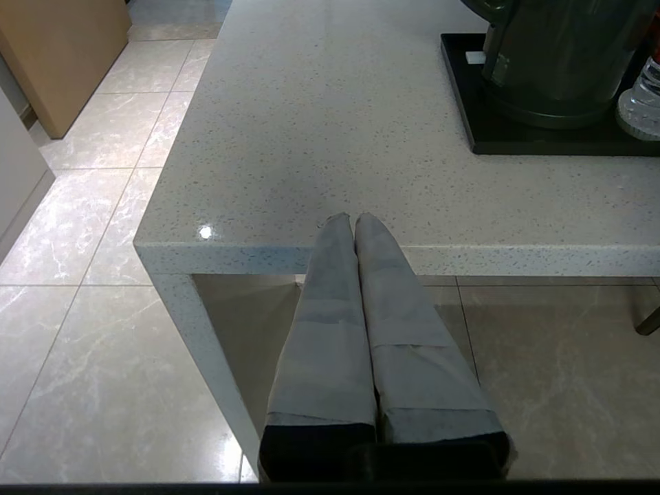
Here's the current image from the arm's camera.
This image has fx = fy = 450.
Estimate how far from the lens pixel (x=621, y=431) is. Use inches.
approximately 45.5 inches
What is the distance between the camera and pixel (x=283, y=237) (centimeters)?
approximately 40.5 centimeters
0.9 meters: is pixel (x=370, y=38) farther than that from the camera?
no
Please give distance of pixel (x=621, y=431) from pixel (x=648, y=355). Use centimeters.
approximately 26.7 centimeters
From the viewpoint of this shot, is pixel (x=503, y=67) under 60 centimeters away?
yes
